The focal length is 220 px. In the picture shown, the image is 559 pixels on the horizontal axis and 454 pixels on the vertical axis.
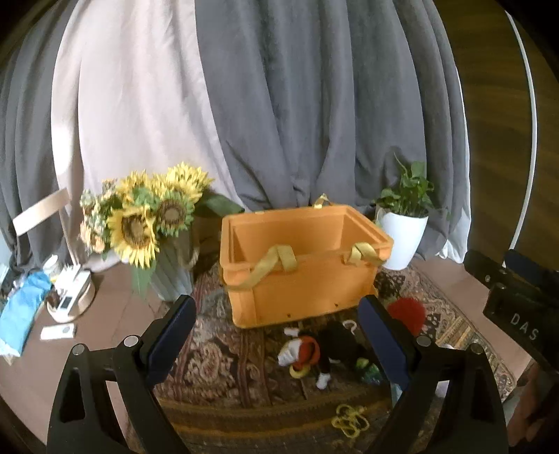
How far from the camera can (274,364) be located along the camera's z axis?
0.299m

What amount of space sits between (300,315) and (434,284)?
0.362 meters

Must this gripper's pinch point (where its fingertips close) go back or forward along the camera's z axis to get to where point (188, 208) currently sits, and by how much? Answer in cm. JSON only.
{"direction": "forward", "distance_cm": 17.8}

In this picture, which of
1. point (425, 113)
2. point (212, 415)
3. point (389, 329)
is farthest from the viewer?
point (425, 113)

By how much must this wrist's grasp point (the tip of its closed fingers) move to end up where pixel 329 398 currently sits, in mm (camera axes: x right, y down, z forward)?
(76, 197, 108)

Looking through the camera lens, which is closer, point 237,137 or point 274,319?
point 274,319

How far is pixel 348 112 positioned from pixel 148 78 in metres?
0.472

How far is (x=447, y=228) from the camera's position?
462mm

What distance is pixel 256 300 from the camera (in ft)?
1.130

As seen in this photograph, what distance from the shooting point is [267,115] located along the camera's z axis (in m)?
0.408

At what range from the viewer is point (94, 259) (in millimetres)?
501

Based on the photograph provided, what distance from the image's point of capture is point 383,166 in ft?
1.698

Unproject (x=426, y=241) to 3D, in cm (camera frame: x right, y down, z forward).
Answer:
(43.4, 1.2, 51.6)

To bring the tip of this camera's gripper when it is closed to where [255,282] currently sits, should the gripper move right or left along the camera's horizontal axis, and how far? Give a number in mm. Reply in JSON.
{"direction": "left", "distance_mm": 31}

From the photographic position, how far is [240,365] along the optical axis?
29.5 cm

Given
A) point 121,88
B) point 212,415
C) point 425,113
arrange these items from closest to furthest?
point 212,415
point 121,88
point 425,113

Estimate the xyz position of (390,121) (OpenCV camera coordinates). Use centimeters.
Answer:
(28.3, -29.1, 42.8)

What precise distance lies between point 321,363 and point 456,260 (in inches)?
22.19

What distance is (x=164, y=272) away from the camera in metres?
0.371

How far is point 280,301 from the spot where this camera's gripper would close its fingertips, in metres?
0.237

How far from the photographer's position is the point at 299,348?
255 millimetres

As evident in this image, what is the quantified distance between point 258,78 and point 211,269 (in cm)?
46.3

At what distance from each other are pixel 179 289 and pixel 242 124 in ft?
1.269

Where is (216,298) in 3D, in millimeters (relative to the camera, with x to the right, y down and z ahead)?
(-130, 130, 433)

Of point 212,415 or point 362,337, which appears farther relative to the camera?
point 362,337

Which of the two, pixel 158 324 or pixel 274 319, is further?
pixel 274 319

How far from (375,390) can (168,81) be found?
696mm
